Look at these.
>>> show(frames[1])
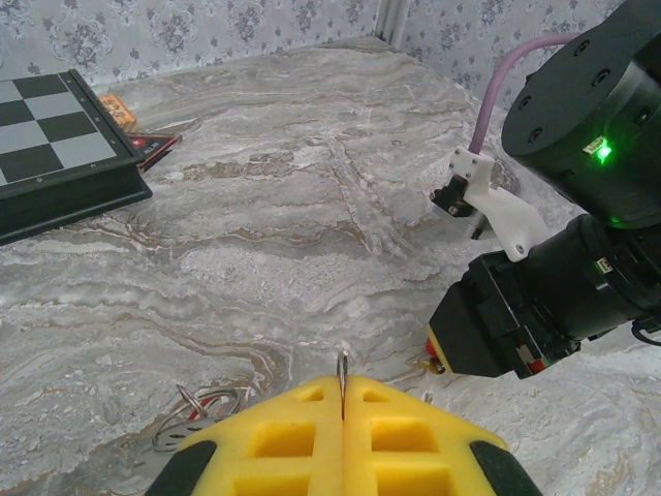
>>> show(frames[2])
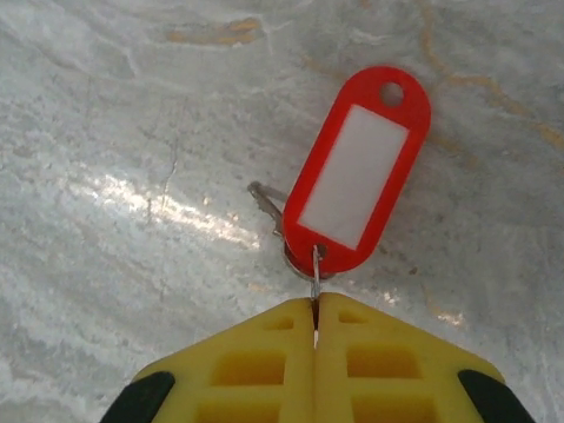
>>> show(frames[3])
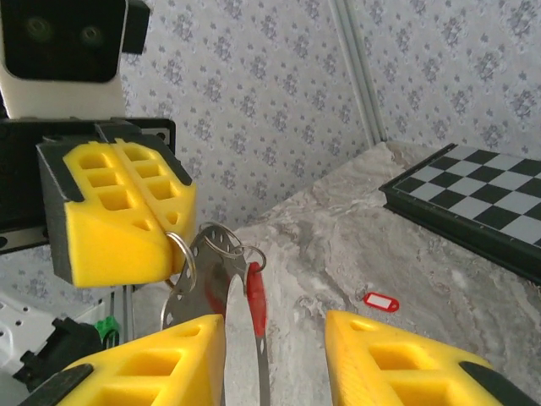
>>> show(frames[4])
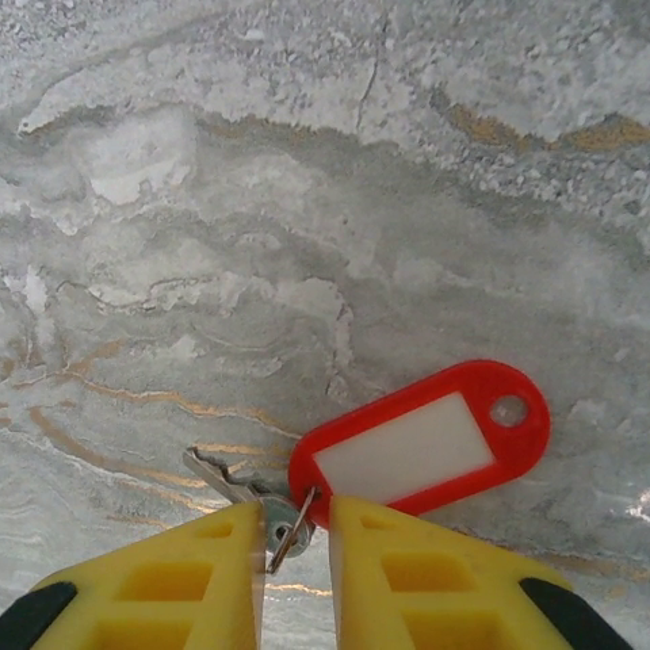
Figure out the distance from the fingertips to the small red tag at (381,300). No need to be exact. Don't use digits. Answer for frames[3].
Fifteen inches.
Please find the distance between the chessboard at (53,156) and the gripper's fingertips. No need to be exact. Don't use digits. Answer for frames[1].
Fourteen inches.
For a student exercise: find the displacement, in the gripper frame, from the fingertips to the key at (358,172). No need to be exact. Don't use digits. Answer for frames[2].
Right zero inches, then up one inch, then forward one inch.
